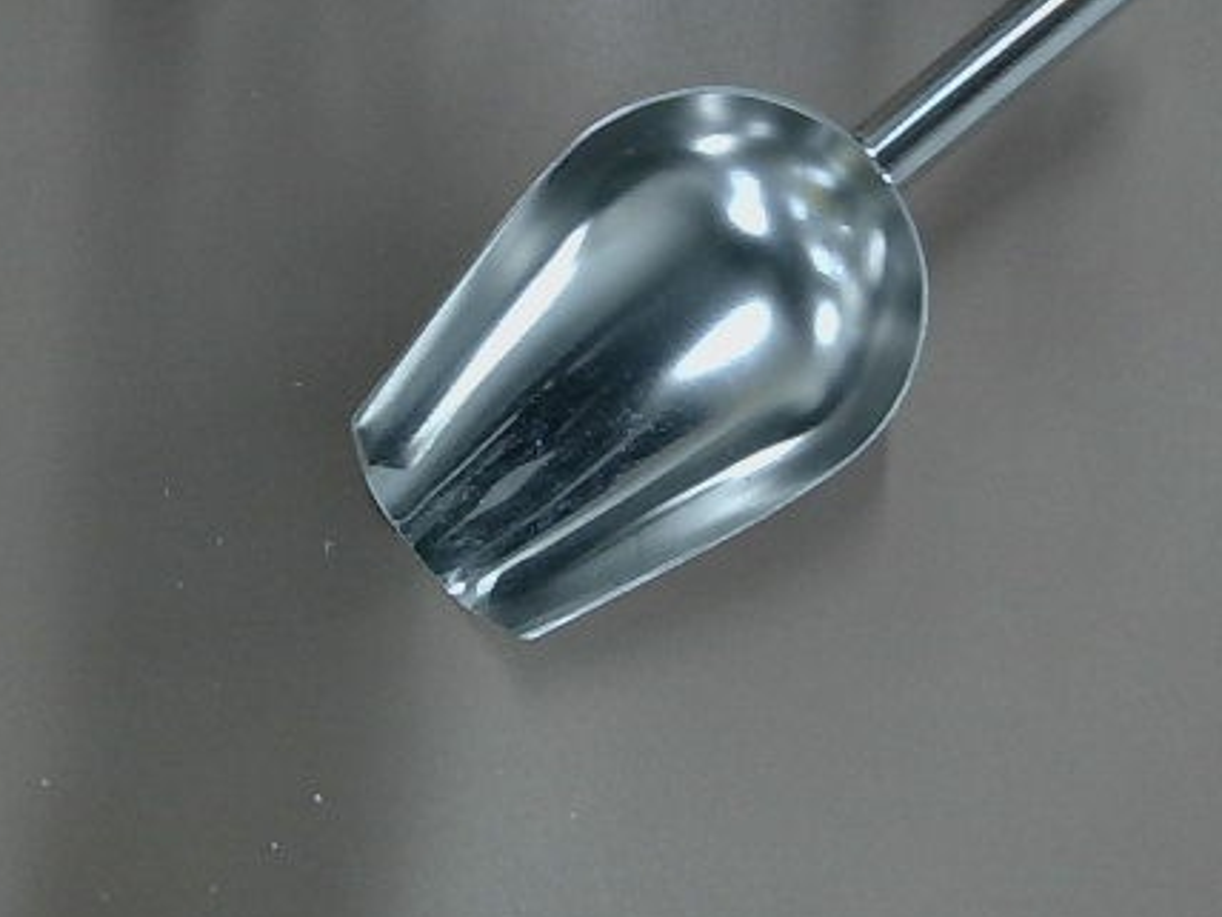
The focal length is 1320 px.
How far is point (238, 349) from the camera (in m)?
0.342
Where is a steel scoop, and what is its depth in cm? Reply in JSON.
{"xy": [680, 335], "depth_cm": 31.4}
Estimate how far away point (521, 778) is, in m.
0.334
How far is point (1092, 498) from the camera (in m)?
0.336
